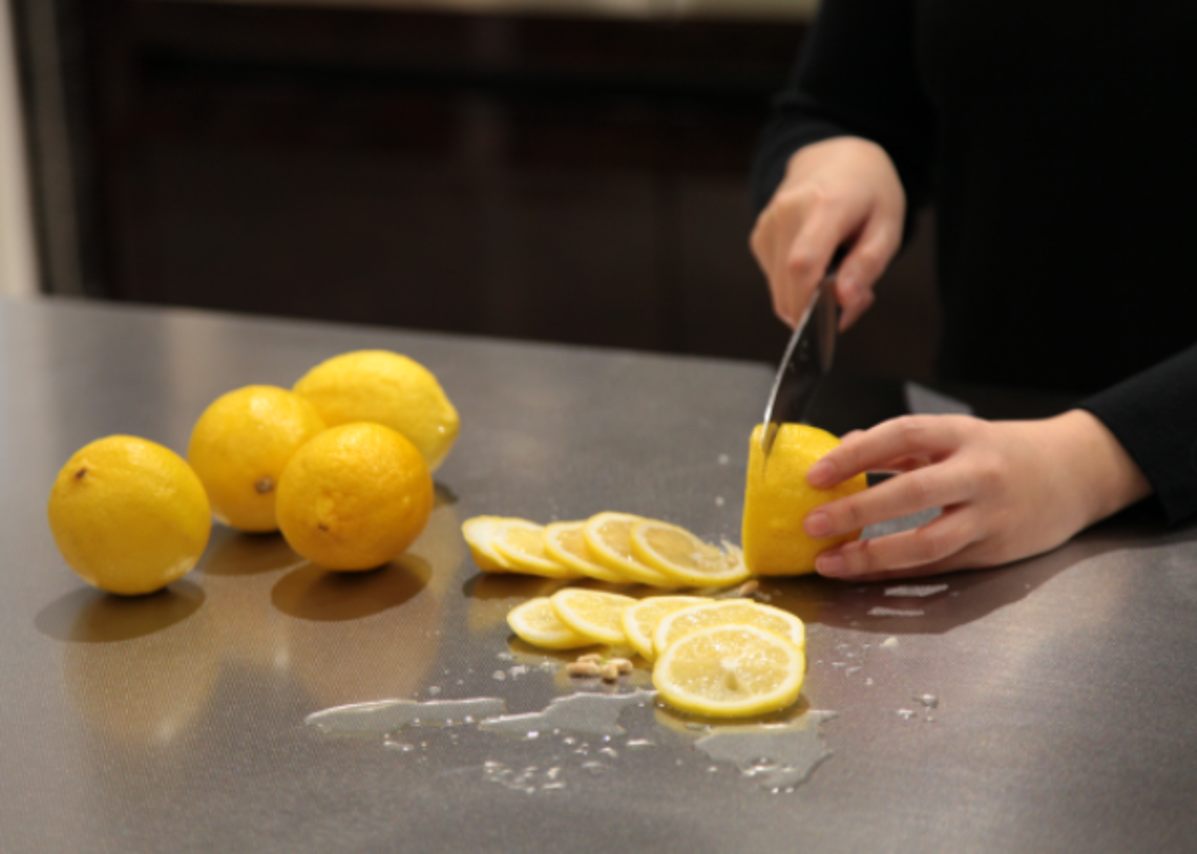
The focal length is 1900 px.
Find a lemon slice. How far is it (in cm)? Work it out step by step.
Location: (731, 673)
Edges: (653, 675), (804, 669)
Apparent size = sqrt((804 - 653)**2 + (675 - 669)**2) = 151 px
Physical size ~ 5.8 cm
Depth = focal length * physical size / apparent size = 1900 * 5.8 / 151 = 73.0 cm
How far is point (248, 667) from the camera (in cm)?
76.0
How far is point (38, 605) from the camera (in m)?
0.815
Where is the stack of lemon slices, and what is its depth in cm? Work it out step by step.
Location: (683, 643)
Edges: (511, 611), (802, 671)
Apparent size = sqrt((802 - 511)**2 + (671 - 611)**2) = 297 px
Physical size ~ 11.7 cm
Depth = focal length * physical size / apparent size = 1900 * 11.7 / 297 = 74.8 cm
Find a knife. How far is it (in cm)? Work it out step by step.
Location: (802, 362)
Edges: (765, 457), (834, 272)
Apparent size = sqrt((834 - 765)**2 + (457 - 272)**2) = 197 px
Physical size ~ 9.5 cm
Depth = focal length * physical size / apparent size = 1900 * 9.5 / 197 = 91.6 cm
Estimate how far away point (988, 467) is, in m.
0.797
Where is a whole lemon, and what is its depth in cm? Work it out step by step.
Location: (384, 398)
Edges: (312, 370), (459, 427)
Apparent size = sqrt((459 - 312)**2 + (427 - 370)**2) = 158 px
Physical size ~ 7.5 cm
Depth = focal length * physical size / apparent size = 1900 * 7.5 / 158 = 90.2 cm
